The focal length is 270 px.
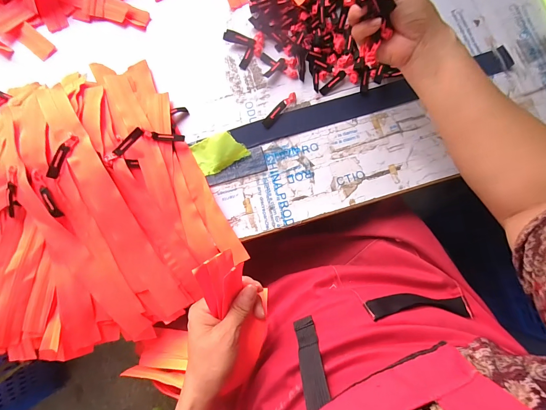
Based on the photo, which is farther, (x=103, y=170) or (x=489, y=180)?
(x=103, y=170)

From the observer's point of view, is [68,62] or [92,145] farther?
[68,62]

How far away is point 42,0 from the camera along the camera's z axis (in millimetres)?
434

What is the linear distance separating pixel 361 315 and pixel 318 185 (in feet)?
0.597

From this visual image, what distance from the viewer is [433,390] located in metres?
0.177

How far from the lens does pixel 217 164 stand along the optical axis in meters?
0.399

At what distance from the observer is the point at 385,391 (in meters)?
0.193

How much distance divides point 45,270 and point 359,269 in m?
0.426

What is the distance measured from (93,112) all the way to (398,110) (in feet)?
1.437

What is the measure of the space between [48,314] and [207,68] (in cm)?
42.2

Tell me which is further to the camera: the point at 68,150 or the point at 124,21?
the point at 124,21

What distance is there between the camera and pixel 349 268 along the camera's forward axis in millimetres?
398

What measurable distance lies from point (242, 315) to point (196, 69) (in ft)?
1.257

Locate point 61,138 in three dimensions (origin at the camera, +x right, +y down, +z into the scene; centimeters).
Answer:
(-26.1, -8.2, 33.3)

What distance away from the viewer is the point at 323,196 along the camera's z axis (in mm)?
396

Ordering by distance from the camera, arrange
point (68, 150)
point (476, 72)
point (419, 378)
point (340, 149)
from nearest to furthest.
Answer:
1. point (419, 378)
2. point (476, 72)
3. point (68, 150)
4. point (340, 149)

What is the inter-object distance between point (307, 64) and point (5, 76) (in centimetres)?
49.6

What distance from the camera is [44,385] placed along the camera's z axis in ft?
3.132

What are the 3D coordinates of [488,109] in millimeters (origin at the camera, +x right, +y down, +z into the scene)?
(222, -98, 277)

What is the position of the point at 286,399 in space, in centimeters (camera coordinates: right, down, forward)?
(1.4, 20.3, 28.2)

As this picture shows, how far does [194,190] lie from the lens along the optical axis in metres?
0.395

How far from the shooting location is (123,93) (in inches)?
15.88

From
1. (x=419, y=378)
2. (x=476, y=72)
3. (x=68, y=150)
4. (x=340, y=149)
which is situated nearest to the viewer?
(x=419, y=378)
